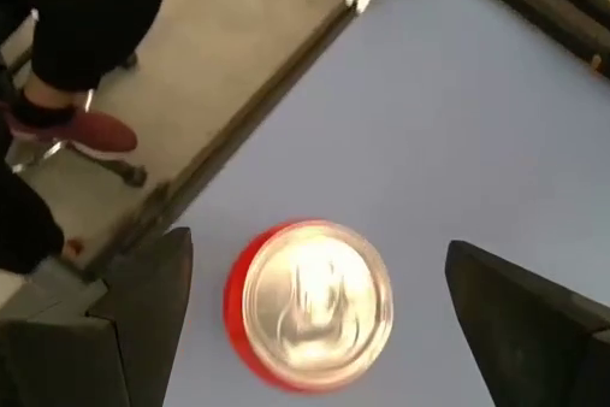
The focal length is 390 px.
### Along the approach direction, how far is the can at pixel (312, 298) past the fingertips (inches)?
about 0.6 in

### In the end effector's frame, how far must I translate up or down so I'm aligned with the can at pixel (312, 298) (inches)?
down 0.9 in

